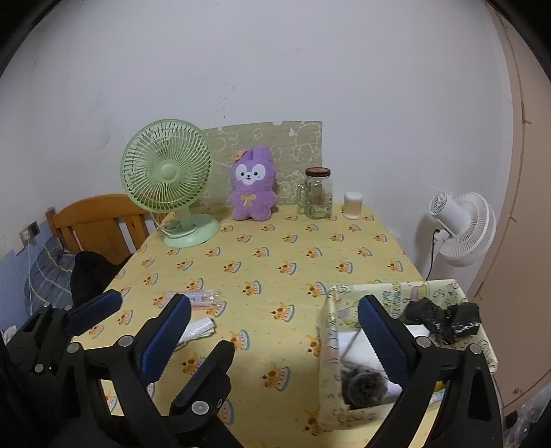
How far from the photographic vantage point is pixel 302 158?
64.3 centimetres

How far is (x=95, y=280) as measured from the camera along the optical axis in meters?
0.630

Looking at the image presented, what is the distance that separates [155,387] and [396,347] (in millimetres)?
308

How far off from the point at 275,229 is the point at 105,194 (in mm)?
763

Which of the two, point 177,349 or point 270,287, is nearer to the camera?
point 177,349

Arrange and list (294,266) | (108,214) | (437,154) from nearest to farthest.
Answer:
(294,266)
(437,154)
(108,214)

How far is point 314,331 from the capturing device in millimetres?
295

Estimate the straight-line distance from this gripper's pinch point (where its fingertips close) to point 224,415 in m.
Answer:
0.198

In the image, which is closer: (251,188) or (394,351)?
(394,351)

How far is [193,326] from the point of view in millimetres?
292

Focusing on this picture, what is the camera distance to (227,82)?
0.517 metres

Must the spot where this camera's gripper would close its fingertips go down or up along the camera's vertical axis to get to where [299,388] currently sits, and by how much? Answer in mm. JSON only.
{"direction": "down", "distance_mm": 154}

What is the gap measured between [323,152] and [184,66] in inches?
21.63

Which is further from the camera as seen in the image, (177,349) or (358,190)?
(358,190)

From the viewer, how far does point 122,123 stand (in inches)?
21.88

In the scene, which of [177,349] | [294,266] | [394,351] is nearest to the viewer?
[394,351]

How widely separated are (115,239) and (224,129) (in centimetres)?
70.4

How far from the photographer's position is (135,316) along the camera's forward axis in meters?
0.322

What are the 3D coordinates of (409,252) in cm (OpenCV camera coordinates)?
(60.8, 6.5, 80.7)

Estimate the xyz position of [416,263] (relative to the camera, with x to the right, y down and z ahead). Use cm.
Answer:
(67.8, 12.5, 84.0)

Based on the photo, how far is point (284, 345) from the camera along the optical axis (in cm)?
27.8

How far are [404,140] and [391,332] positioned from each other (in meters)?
0.749

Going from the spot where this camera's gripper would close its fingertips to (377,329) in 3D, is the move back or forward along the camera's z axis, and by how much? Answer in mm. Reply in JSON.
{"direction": "back", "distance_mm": 43}

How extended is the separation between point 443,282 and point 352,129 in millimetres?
548

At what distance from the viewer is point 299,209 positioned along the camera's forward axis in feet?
2.220

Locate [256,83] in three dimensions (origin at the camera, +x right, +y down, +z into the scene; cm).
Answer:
(-5.3, -46.8, 52.0)

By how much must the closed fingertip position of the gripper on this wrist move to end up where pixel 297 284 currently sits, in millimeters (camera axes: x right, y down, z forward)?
(42, 51, 260)
